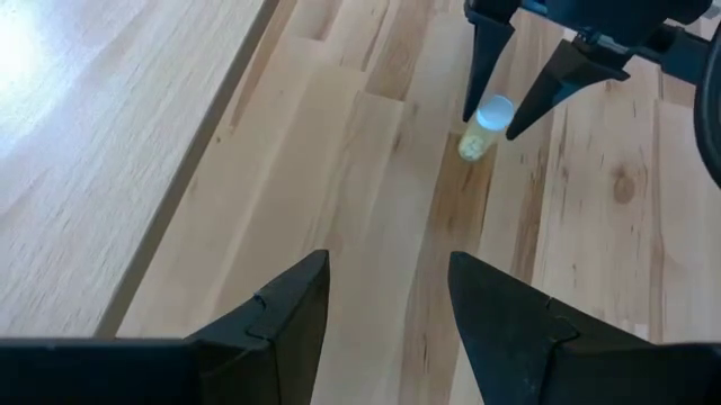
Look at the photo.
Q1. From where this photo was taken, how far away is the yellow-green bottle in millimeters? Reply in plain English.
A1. The yellow-green bottle sits about 260 mm away.

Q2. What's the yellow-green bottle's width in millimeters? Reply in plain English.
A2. Approximately 24 mm.

